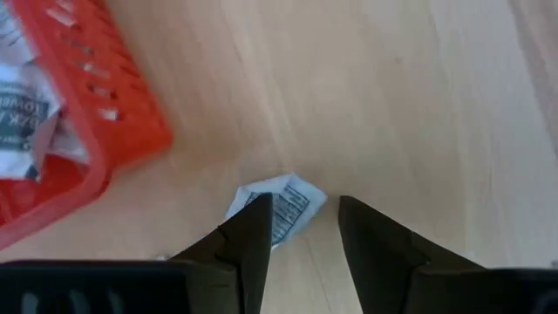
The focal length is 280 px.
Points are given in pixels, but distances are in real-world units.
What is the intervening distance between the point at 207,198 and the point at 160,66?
0.056 meters

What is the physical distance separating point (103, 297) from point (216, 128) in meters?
0.081

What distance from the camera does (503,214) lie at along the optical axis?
0.321 ft

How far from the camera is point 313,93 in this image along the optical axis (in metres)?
0.105

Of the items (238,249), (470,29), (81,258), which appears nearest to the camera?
(238,249)

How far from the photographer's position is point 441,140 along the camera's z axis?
99mm

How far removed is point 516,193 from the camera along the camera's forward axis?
0.097 metres

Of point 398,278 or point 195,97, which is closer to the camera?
point 398,278

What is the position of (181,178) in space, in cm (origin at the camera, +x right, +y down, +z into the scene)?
(-4.1, 0.7, 11.5)

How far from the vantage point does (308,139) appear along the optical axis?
10.6cm

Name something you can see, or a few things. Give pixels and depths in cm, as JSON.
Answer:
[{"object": "red basket", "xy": [61, 131], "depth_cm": 10.9}]

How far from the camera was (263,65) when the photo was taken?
107 millimetres

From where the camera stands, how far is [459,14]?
9.8 centimetres

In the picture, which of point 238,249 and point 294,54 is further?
point 294,54

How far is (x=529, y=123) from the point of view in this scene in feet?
0.312

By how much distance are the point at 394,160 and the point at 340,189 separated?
22 millimetres

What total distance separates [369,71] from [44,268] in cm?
10.2

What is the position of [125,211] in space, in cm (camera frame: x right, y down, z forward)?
(-6.7, 2.2, 12.0)
